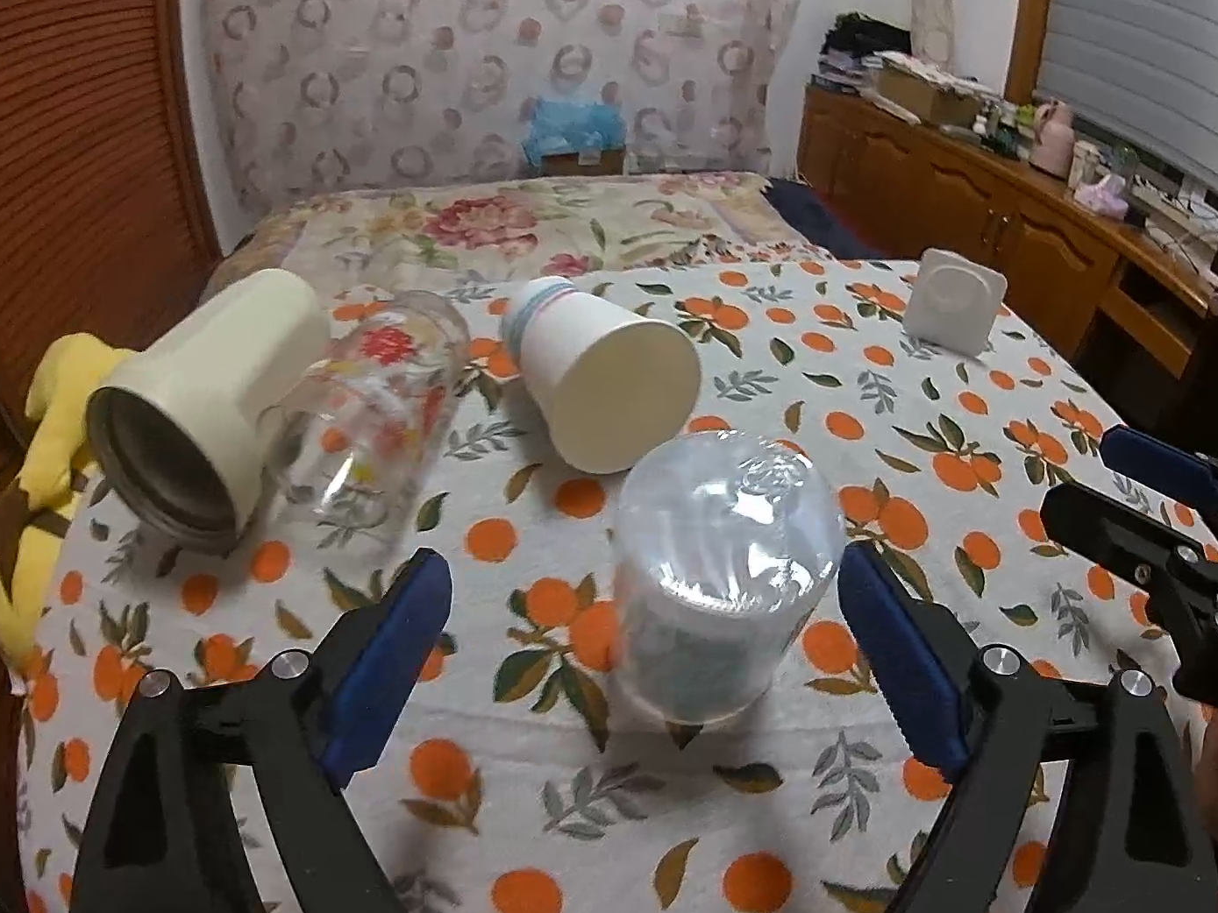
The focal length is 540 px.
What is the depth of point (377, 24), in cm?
141.4
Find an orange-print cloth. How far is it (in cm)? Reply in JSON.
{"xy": [523, 808], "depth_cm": 12.8}
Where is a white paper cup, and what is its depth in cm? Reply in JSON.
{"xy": [610, 377], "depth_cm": 20.6}
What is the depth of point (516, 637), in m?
0.175
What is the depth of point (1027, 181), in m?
1.099
